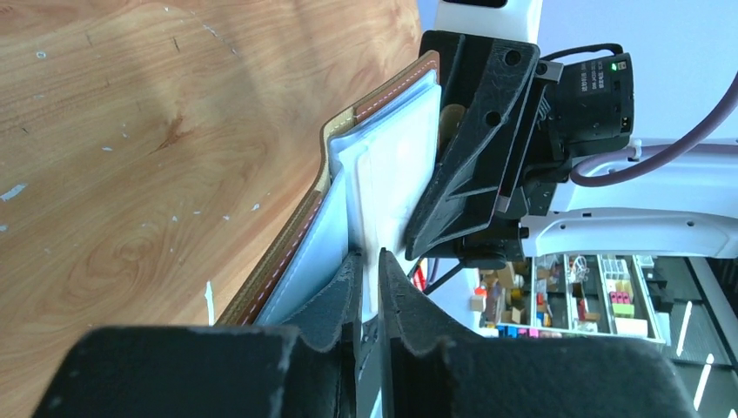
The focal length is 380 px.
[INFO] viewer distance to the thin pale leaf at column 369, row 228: 13.4cm
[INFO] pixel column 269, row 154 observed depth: 26.2cm
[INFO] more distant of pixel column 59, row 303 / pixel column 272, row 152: pixel column 272, row 152
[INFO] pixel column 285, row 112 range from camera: 27.9cm
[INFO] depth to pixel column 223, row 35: 22.6cm
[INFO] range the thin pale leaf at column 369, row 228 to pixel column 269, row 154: 15.4cm
